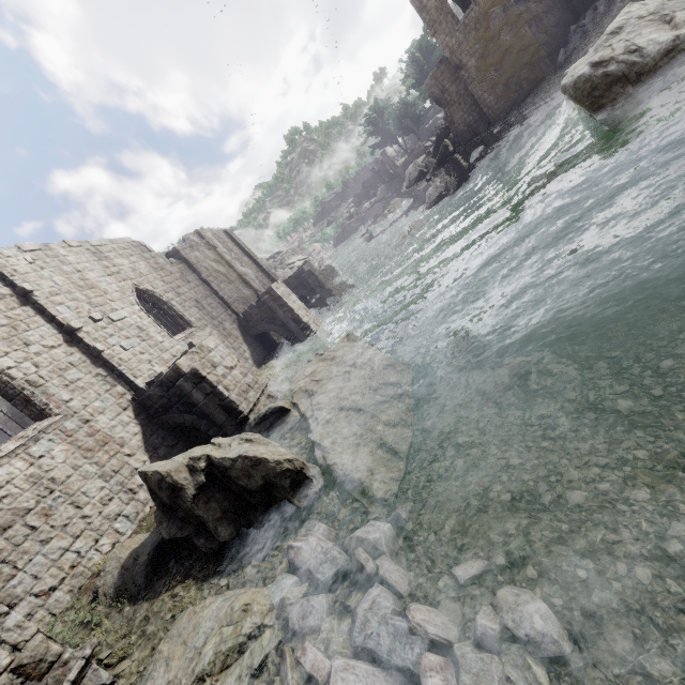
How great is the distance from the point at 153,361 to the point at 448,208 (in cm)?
2266

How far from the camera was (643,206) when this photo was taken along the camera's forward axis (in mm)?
9109

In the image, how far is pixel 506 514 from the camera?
4.70 meters

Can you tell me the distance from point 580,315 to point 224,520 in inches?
340

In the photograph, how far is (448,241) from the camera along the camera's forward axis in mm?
19656

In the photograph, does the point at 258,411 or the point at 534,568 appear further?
the point at 258,411

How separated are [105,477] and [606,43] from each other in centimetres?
2125

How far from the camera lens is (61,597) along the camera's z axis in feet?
24.9

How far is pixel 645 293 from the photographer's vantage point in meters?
6.57

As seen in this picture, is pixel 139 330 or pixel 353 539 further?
pixel 139 330

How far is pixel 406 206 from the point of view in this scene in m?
35.0

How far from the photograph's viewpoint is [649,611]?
10.4 ft

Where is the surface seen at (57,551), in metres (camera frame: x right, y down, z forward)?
(-6.70, 4.91, 8.04)

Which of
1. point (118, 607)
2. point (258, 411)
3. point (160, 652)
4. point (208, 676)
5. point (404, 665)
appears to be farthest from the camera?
point (258, 411)

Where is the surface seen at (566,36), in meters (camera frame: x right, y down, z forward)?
(14.86, -20.26, 22.70)

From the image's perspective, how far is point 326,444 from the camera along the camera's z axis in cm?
796

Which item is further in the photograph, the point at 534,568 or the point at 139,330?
the point at 139,330

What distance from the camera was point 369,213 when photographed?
64.4 meters

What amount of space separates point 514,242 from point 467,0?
27689mm

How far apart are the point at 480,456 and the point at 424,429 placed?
5.13ft

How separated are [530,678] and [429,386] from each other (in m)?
5.65

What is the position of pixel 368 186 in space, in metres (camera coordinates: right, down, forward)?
(5.75, -34.13, 75.06)

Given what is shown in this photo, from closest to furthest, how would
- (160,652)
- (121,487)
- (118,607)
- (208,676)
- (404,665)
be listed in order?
(404,665), (208,676), (160,652), (118,607), (121,487)
